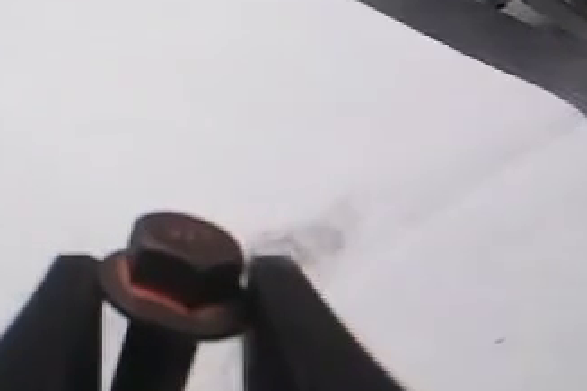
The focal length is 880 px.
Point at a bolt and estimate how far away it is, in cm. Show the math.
Position in the image: (182, 259)
Edge pixels: (130, 243), (239, 279)
Span in the image = sqrt((239 - 130)^2 + (279 - 243)^2) = 115 px
Physical span ≈ 1.5 cm
Depth = focal length * physical span / span in the image = 880 * 1.5 / 115 = 11.5 cm
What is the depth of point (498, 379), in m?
0.384
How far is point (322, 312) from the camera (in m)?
0.099
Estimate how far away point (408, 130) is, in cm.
53.3
